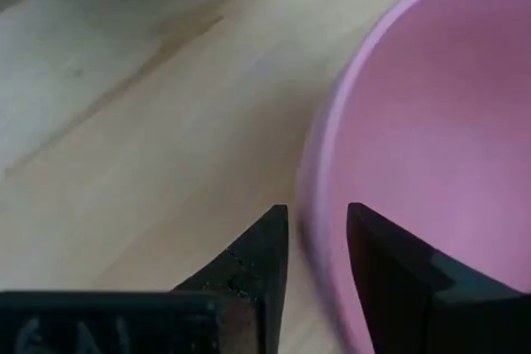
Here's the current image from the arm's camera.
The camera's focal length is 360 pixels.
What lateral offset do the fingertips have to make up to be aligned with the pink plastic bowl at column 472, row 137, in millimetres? right: 74 millimetres
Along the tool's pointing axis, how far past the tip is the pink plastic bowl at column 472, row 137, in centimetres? 5.7 centimetres
